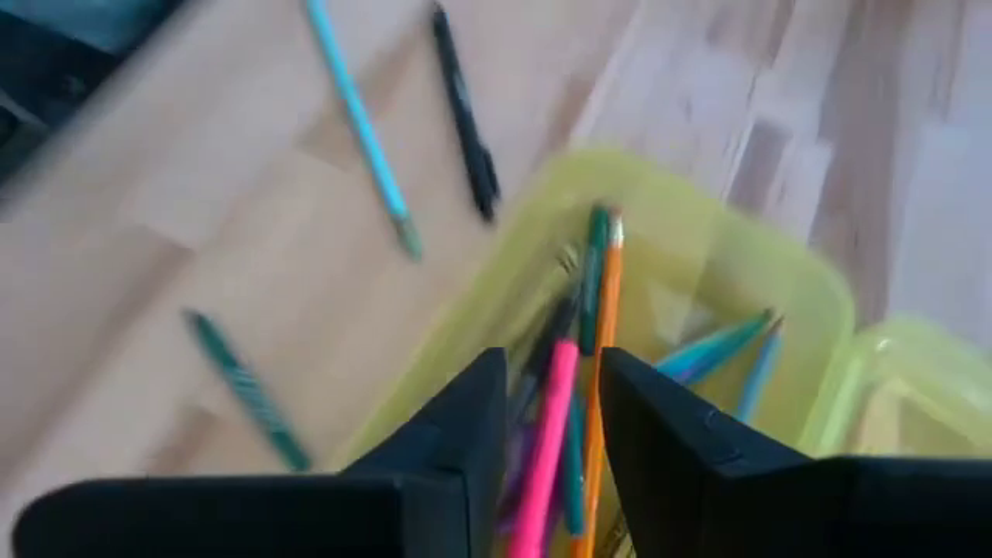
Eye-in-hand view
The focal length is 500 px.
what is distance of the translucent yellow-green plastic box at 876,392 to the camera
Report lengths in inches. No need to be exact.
9
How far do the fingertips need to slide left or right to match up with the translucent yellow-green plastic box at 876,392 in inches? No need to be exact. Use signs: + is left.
-6
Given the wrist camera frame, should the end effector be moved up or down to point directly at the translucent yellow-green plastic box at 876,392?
down
